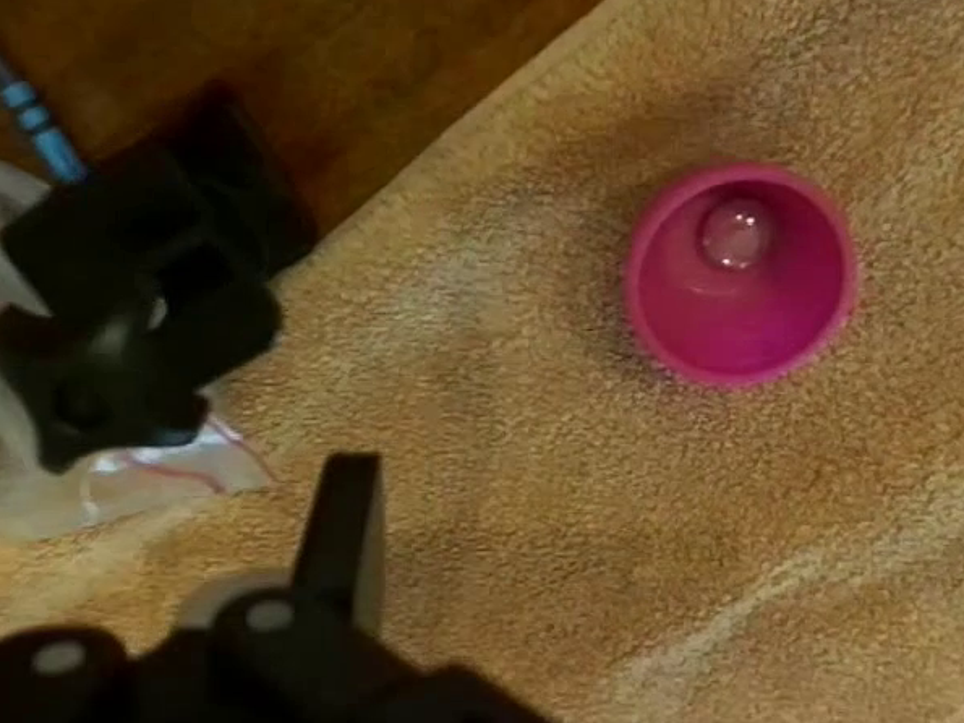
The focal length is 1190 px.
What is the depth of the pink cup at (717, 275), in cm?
31.0
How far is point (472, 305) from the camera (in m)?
0.351
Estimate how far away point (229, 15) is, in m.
0.319
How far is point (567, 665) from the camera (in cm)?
40.2
